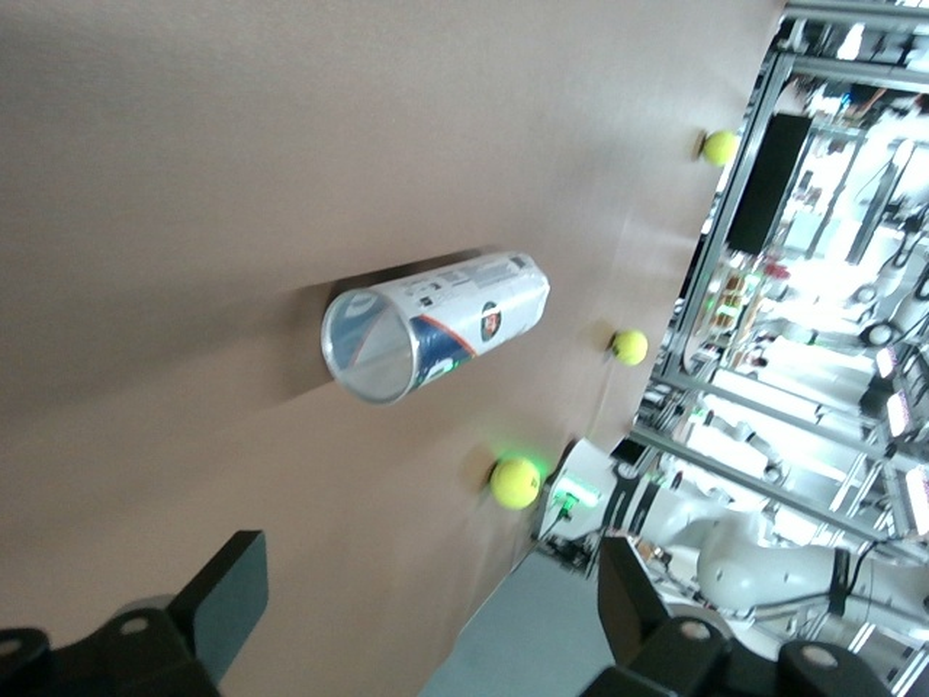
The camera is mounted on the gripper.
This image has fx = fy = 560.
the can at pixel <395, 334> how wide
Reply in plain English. The span of the can at pixel <395, 334> from edge to edge is 6.9 centimetres.
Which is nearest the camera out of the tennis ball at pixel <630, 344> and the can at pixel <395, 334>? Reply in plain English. Between the tennis ball at pixel <630, 344> and the can at pixel <395, 334>, the one closer to the camera is the can.
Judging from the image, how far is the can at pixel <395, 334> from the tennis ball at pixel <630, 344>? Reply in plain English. A straight line from the can at pixel <395, 334> to the tennis ball at pixel <630, 344> would be 81.2 centimetres long.
